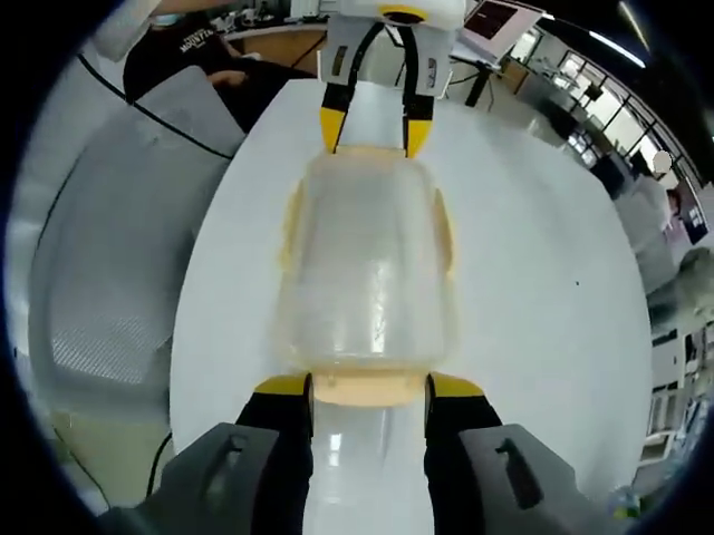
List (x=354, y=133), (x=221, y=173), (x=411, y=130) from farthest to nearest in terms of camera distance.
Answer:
(x=354, y=133) > (x=221, y=173) > (x=411, y=130)

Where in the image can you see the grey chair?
[106,279]

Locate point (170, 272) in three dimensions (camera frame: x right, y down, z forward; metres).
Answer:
(-0.246, 0.002, 0.223)

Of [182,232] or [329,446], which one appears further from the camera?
[182,232]

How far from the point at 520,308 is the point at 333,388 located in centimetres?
26.7

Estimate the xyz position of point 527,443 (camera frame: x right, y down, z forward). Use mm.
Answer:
(49, 52, 44)

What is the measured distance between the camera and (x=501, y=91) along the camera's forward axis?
106.74 inches

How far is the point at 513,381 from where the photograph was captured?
0.22m

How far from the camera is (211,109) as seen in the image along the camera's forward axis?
240mm

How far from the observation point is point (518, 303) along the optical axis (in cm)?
26.3

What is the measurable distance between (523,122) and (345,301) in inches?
147.54

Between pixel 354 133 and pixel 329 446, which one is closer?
pixel 329 446

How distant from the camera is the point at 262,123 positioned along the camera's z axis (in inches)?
13.23

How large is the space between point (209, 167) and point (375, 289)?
308 mm

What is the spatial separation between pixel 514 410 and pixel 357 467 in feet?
0.64

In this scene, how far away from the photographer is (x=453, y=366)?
0.22m

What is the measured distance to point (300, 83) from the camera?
419mm

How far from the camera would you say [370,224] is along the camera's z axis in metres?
0.20

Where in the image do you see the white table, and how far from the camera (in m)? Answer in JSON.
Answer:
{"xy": [547, 301], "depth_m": 0.273}

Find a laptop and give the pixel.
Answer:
(491, 20)
